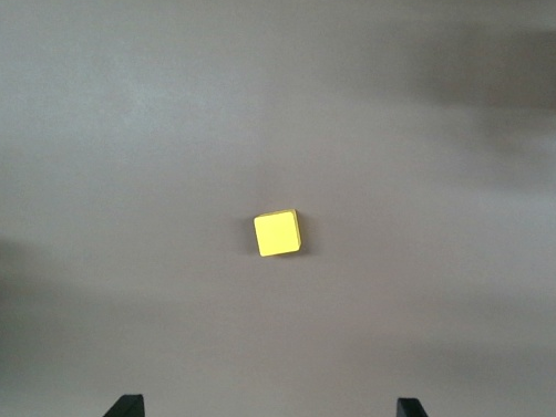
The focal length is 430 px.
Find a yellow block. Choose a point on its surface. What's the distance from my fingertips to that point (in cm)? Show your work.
Where the fingertips would meet: at (274, 408), depth ≈ 16.4 cm
Yellow block: at (276, 228), depth ≈ 53.0 cm
Ahead = object depth − fingertip depth = 53.0 − 16.4 = 36.6 cm
Right of the fingertips ≈ -2.2 cm
Down from the fingertips ≈ -9.0 cm
Straight-line distance = √(ahead² + right² + down²) = √(36.6² + (-2.2)² + (-9.0)²) = 37.8 cm
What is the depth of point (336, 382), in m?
0.613
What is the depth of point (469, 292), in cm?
58.0
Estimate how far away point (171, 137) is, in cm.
56.6
